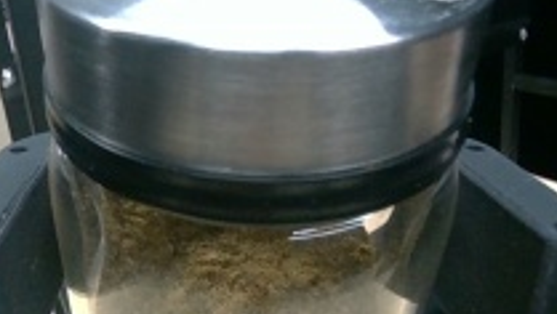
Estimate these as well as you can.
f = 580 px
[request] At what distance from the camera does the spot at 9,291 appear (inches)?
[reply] 2.9 in
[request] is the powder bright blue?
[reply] no, it's brown
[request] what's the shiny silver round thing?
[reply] that's a metal lid.
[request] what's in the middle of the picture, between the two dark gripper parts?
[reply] it's a jar with some powder in it.
